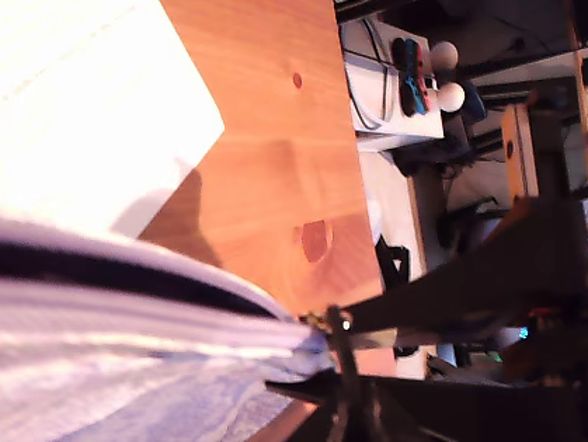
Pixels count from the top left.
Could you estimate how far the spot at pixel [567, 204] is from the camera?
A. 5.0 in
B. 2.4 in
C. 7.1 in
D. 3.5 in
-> C. 7.1 in
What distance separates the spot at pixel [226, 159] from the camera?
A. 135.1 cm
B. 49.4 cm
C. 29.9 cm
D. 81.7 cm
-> C. 29.9 cm
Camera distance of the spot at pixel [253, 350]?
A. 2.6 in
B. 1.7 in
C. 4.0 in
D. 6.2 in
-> D. 6.2 in
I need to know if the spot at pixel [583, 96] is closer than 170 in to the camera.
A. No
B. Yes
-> B. Yes
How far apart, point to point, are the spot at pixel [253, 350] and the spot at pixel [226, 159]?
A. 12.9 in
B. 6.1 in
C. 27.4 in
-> B. 6.1 in
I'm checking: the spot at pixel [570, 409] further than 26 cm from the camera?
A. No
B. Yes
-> A. No
